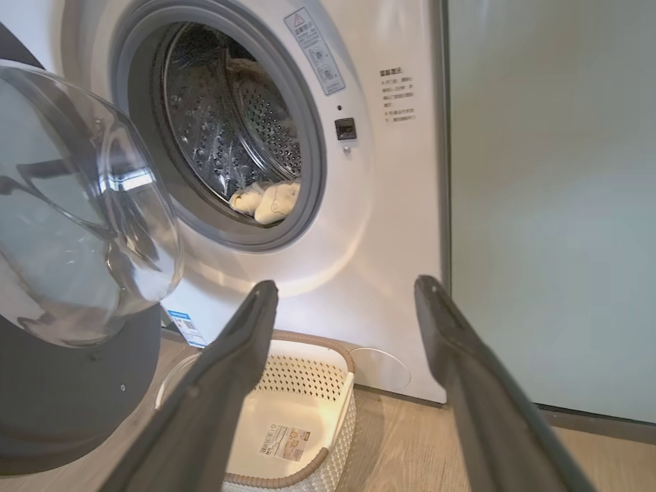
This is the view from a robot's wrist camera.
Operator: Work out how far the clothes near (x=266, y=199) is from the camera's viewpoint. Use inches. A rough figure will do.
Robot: 22in
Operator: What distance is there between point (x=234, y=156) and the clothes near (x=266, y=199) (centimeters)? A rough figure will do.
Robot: 18cm
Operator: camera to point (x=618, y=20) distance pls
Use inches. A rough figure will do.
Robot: 8in
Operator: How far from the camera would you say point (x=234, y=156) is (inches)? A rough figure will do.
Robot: 27in
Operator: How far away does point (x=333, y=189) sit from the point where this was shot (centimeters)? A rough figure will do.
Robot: 41cm
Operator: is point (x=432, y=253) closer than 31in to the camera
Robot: yep
